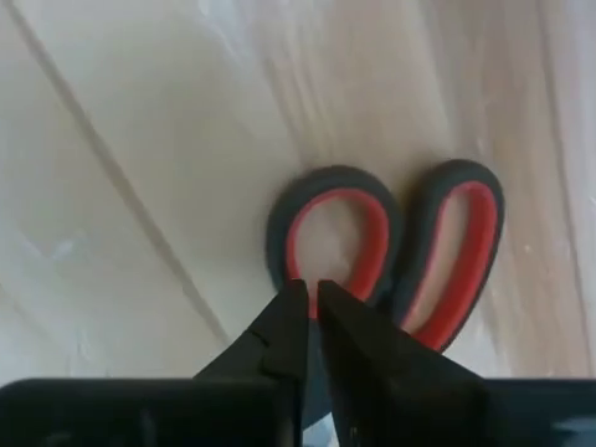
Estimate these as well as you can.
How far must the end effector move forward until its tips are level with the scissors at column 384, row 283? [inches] roughly 0.5in
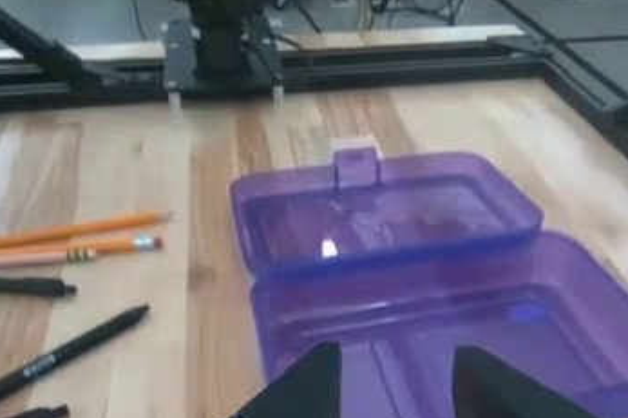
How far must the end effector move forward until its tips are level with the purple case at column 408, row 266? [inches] roughly 10.6in
